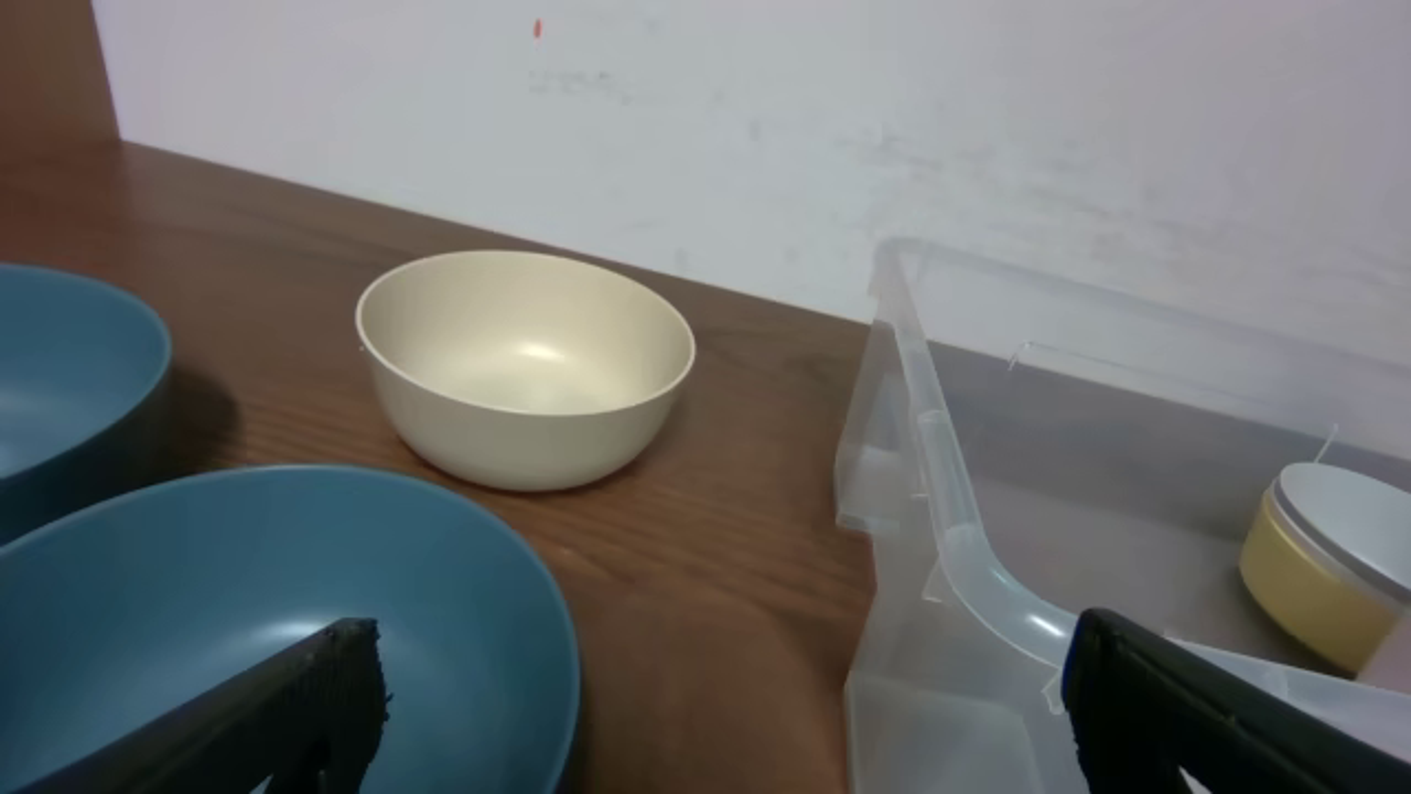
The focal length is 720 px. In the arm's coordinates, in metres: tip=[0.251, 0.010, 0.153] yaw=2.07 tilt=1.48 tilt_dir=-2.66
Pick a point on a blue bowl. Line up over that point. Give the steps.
Blue bowl: pixel (173, 583)
Spot straight below the gripper: below the picture
Error right in the picture ≈ -0.150 m
Error up in the picture ≈ 0.103 m
Picture right, in the arm's axes = (cos(yaw), sin(yaw)) = (cos(2.07), sin(2.07)) = (-0.479, 0.878)
Picture up, in the arm's axes = (-sin(yaw), cos(yaw)) = (-0.878, -0.479)
Move = error right × picture right + error up × picture up = -0.150 × (-0.479, 0.878) + 0.103 × (-0.878, -0.479) = (-0.019, -0.181) m
Goal = tip + move = (0.251, 0.010) + (-0.019, -0.181) = (0.232, -0.171) m
Length of the move = √((-0.019)² + (-0.181)²) = 0.182 m
Lined up to begin with (within 0.02 m)? 0.182 ≥ 0.02, so no
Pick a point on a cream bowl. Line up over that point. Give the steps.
Cream bowl: pixel (532, 353)
Spot straight below the gripper: below the picture
Error right in the picture ≈ -0.078 m
Error up in the picture ≈ 0.331 m
Picture right, in the arm's axes = (cos(yaw), sin(yaw)) = (cos(2.07), sin(2.07)) = (-0.479, 0.878)
Picture up, in the arm's axes = (-sin(yaw), cos(yaw)) = (-0.878, -0.479)
Move = error right × picture right + error up × picture up = -0.078 × (-0.479, 0.878) + 0.331 × (-0.878, -0.479) = (-0.253, -0.227) m
Goal = tip + move = (0.251, 0.010) + (-0.253, -0.227) = (-0.002, -0.217) m
Length of the move = √((-0.253)² + (-0.227)²) = 0.340 m
Lined up to begin with (within 0.02 m)? 0.340 ≥ 0.02, so no
